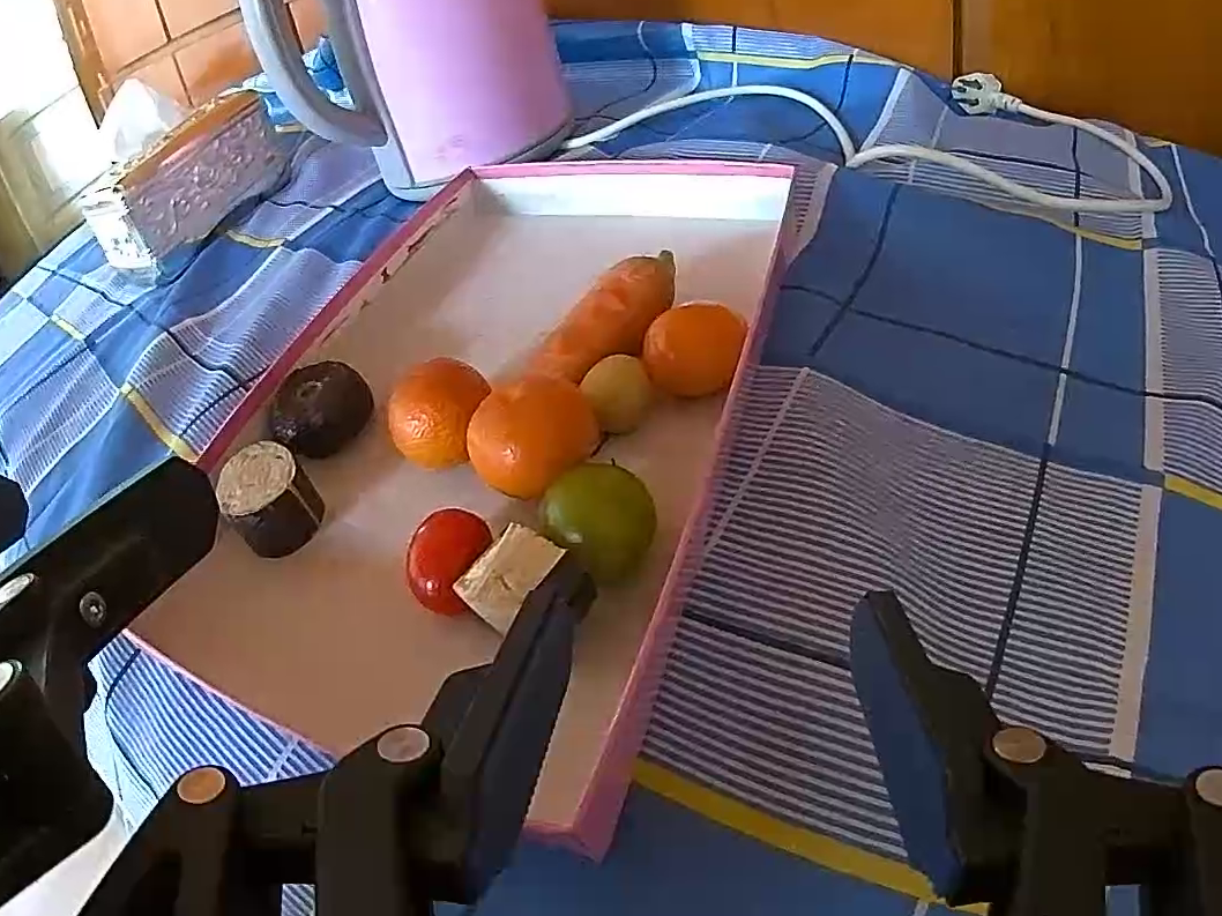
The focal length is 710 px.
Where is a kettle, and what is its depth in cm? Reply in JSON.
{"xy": [438, 30], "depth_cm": 34.8}
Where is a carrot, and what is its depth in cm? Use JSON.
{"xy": [631, 296], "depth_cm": 26.3}
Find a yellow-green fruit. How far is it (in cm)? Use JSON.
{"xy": [618, 389], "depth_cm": 24.0}
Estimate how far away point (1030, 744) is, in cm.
7.3
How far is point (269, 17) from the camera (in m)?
0.285
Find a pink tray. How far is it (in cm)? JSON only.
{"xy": [317, 640], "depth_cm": 19.3}
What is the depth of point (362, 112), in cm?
36.9
